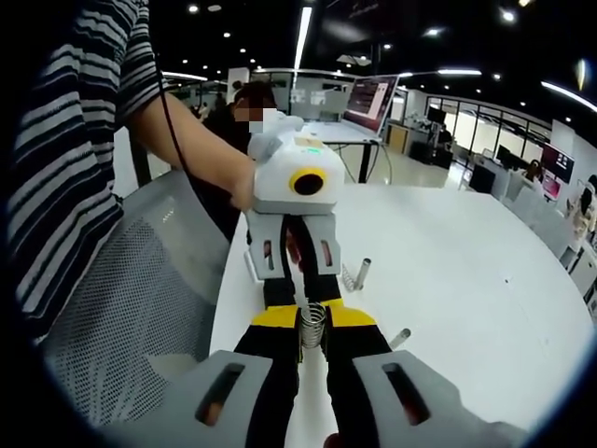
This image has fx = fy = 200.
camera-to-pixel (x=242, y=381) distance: 4 centimetres
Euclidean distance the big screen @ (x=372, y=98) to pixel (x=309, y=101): 516 centimetres
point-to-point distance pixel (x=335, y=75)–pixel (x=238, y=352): 631 centimetres
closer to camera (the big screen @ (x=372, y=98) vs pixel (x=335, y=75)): the big screen @ (x=372, y=98)
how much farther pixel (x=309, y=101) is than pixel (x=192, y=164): 463 centimetres
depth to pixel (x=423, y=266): 33 centimetres
